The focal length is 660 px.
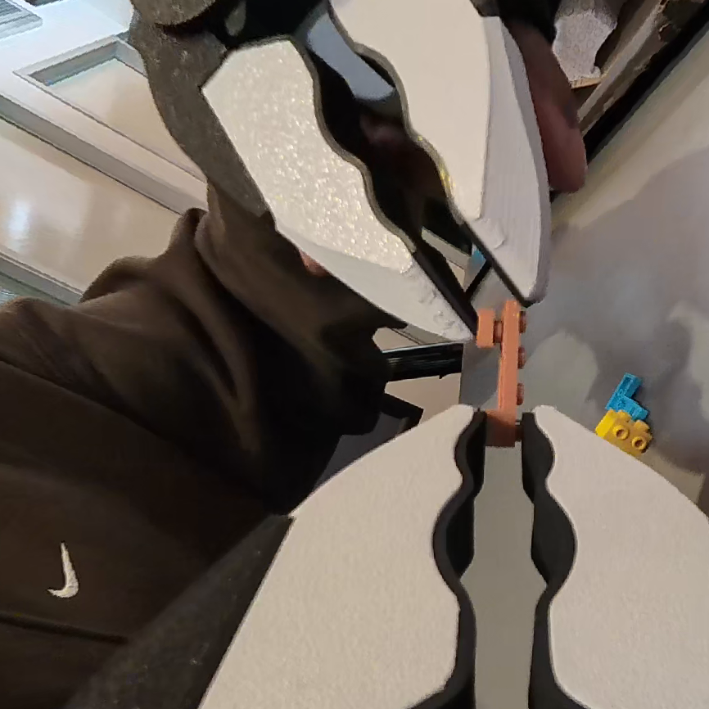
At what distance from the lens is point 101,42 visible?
13.746ft

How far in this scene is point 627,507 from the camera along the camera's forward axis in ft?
0.29

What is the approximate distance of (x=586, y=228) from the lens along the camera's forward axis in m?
0.37

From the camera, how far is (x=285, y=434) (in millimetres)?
388

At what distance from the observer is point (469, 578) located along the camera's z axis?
0.29 meters

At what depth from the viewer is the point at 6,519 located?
313 mm

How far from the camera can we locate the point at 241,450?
381 mm

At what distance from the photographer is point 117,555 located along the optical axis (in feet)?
1.04

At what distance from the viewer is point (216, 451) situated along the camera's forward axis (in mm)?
380
